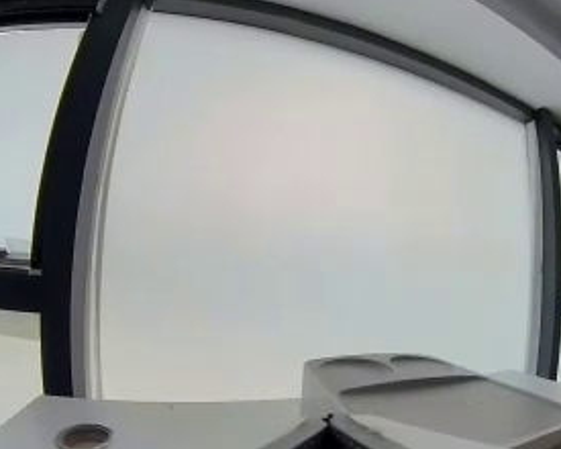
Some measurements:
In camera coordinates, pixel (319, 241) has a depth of eighty-four centimetres.
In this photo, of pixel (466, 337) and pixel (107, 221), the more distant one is pixel (466, 337).
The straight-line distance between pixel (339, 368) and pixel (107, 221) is sixty-eight centimetres.
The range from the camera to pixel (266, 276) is eighty centimetres.
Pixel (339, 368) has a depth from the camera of thirty centimetres.
